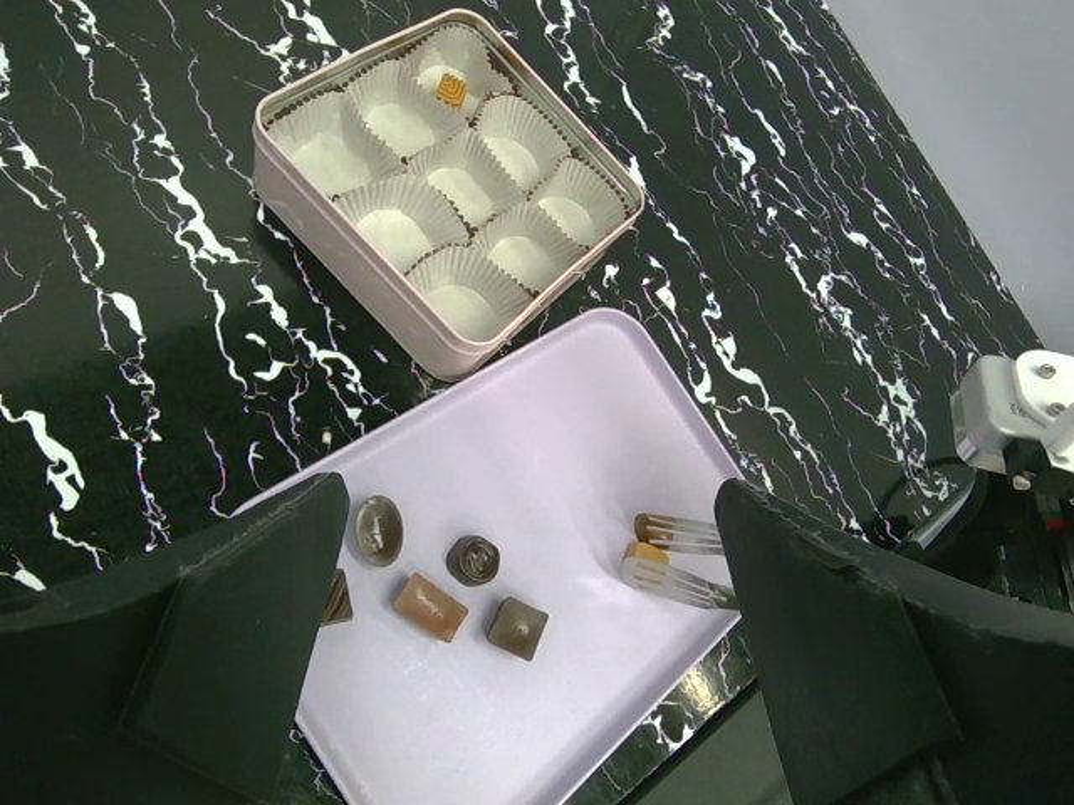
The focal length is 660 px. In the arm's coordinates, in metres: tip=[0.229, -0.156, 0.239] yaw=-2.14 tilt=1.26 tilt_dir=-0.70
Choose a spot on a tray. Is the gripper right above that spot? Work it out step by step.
Tray: pixel (579, 435)
Going straight down, the gripper lands at: (369, 584)
Gap right in the image ≈ 0.123 m
Gap up in the image ≈ 0.100 m
Image right, in the arm's axes = (cos(yaw), sin(yaw)) = (cos(-2.14), sin(-2.14)) = (-0.539, -0.842)
Image up, in the arm's axes = (-sin(yaw), cos(yaw)) = (0.842, -0.539)
Move = gap right × image right + gap up × image up = 0.123 × (-0.539, -0.842) + 0.100 × (0.842, -0.539) = (0.018, -0.157) m
Target = tip + move = (0.229, -0.156) + (0.018, -0.157) = (0.247, -0.313) m
Distance to move = √(0.018² + (-0.157)²) = 0.158 m
Lined up (within 0.02 m)? 0.158 ≥ 0.02, so no
